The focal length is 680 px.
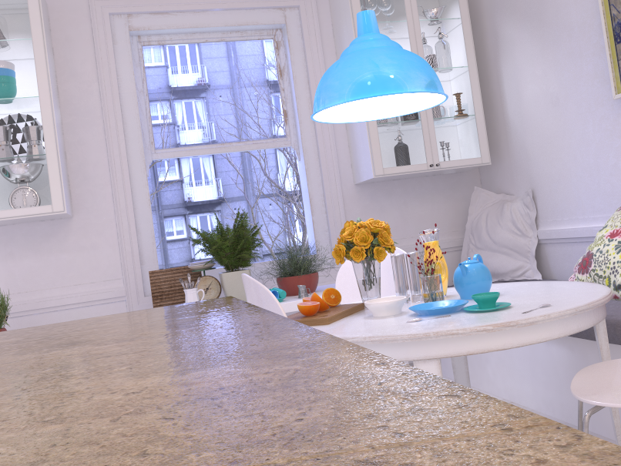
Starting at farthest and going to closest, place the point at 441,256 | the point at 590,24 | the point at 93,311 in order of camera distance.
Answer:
the point at 93,311 > the point at 590,24 > the point at 441,256

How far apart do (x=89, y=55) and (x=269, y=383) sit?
13.7 feet

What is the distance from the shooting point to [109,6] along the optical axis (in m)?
4.24

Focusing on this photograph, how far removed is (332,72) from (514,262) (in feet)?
7.04

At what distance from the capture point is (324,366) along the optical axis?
47cm

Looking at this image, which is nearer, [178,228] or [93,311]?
[93,311]

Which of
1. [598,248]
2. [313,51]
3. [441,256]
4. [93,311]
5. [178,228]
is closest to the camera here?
[441,256]

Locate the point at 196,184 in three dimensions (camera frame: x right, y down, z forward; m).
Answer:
(-1.28, -0.54, 7.65)

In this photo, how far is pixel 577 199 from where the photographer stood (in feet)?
12.5

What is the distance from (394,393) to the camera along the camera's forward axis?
37 cm

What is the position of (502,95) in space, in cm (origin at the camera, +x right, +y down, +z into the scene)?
(125, -89, 440)

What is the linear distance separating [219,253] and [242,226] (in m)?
0.19

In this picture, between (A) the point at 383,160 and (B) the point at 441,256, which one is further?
(A) the point at 383,160

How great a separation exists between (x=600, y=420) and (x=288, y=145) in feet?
8.81

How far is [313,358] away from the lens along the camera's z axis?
0.51 m

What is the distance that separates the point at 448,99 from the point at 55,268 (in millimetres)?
2644

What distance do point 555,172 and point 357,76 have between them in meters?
1.90

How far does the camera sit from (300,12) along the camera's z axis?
4561mm

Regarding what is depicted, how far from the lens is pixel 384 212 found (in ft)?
15.2

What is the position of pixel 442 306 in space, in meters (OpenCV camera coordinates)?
(0.45, 0.25, 2.31)

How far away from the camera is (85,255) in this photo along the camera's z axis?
416 centimetres

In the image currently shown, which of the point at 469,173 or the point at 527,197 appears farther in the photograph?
the point at 469,173

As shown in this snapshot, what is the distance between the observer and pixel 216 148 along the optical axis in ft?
14.8
